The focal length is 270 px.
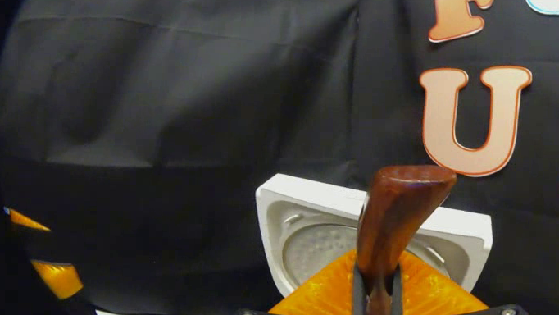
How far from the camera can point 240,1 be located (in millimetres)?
709

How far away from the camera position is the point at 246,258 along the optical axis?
38.47 inches

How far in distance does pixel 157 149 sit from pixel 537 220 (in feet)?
3.281

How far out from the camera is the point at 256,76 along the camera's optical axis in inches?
30.90

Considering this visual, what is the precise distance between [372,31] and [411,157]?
55.2 cm

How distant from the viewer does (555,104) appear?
0.289 metres

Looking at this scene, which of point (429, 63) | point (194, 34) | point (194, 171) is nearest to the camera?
point (429, 63)

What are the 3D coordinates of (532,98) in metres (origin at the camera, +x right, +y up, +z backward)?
(0.505, 0.130, -0.335)

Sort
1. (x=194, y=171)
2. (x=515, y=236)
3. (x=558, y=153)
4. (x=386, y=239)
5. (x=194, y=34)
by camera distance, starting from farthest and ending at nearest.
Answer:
(x=194, y=171) → (x=194, y=34) → (x=515, y=236) → (x=558, y=153) → (x=386, y=239)

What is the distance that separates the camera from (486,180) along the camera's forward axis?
1.458 ft

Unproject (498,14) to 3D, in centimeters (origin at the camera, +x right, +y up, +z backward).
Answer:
(50.1, 40.3, -37.6)

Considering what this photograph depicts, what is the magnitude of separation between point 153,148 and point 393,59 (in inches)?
32.42

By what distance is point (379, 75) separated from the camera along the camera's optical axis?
78.3cm

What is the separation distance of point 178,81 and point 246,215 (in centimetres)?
54.6

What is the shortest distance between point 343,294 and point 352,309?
0.012m

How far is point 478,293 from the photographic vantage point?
0.435m

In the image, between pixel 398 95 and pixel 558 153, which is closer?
pixel 558 153

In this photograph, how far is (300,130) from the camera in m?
0.870

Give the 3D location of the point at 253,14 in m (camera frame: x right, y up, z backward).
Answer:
(-0.124, 0.507, -0.738)

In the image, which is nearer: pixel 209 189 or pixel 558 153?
pixel 558 153

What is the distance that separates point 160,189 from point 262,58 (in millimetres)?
574

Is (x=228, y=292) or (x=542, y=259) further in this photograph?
(x=228, y=292)

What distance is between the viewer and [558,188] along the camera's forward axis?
289mm
